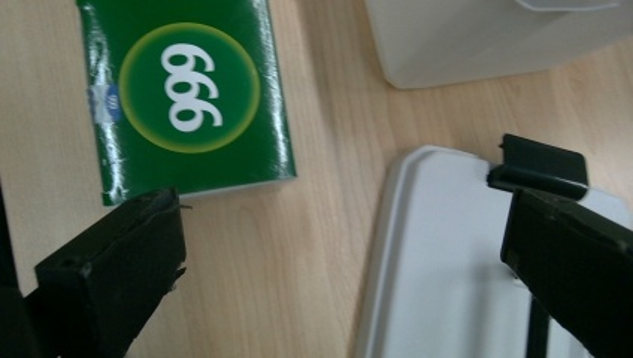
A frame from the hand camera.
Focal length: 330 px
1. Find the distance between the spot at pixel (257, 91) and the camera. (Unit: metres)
0.138 m
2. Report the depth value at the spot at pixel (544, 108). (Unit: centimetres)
25.6 cm
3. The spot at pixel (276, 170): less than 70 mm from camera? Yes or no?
no
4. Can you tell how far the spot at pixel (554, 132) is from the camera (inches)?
10.1 in
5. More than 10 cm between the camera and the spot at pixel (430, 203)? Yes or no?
yes
